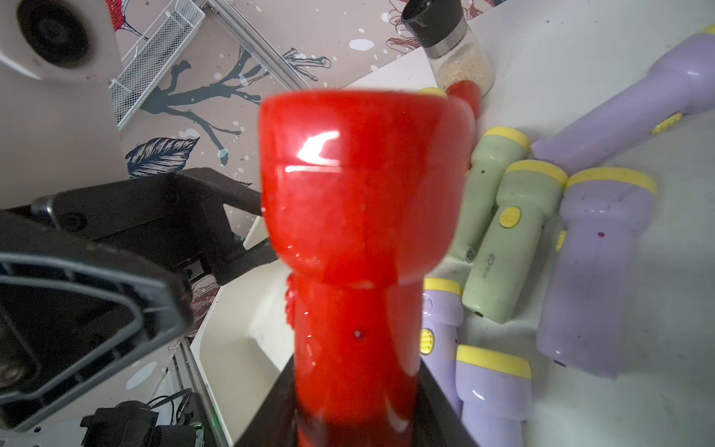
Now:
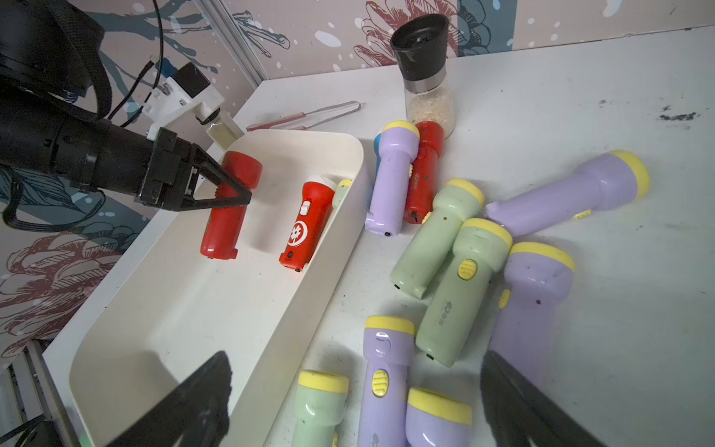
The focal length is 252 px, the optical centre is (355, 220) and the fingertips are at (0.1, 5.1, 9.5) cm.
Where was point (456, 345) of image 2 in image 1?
[506, 298]
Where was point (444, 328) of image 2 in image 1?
[488, 281]
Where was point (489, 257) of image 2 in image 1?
[537, 199]
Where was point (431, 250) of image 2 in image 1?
[472, 208]
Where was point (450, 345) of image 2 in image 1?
[499, 298]
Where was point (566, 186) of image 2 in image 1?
[636, 93]
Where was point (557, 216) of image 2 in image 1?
[626, 134]
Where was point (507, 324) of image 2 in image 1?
[563, 266]
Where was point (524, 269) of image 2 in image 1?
[578, 202]
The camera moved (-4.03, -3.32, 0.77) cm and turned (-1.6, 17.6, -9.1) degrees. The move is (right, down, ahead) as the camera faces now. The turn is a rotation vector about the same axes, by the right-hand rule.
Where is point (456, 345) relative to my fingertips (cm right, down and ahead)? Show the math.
Match in image 1: (506, 298)
Lens distortion: small
Corrected for the turn = (506, 298) rotated by (1.6, -17.6, 9.1) degrees = (403, 297)
Parallax in x = 403 − 456 = -53 px
Pixels from centre = 403 − 355 = 48 px
Depth = (focal length × move right − pixels from centre × move ahead) / parallax = (252 × (-4.03) − 48 × 0.77) / (-53) = (-1015.56 − 36.96) / (-53) = -1052.52 / (-53) = 19.9 cm
Right of the camera ≈ 8.0 cm
Down from the camera ≈ 9.2 cm
From the fingertips = (right, down, depth) − fingertips = (8.0, 9.2, 19.9) − (0.1, 5.1, 9.5) = (7.9, 4.1, 10.4) cm
Would the fingertips close on that exact spot? no
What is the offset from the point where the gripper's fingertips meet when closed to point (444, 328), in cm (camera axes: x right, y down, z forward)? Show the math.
Match in image 1: (488, 281)
Lens distortion: small
Corrected for the turn = (488, 281) rotated by (1.6, -17.6, 9.1) degrees = (391, 280)
Parallax in x = 391 − 444 = -53 px
Pixels from centre = 391 − 355 = 36 px
Depth = (focal length × move right − pixels from centre × move ahead) / parallax = (252 × (-4.03) − 36 × 0.77) / (-53) = (-1015.56 − 27.72) / (-53) = -1043.28 / (-53) = 19.7 cm
Right of the camera ≈ 7.0 cm
Down from the camera ≈ 7.9 cm
From the fingertips = (right, down, depth) − fingertips = (7.0, 7.9, 19.7) − (0.1, 5.1, 9.5) = (6.9, 2.8, 10.2) cm
Would the fingertips close on that exact spot? no
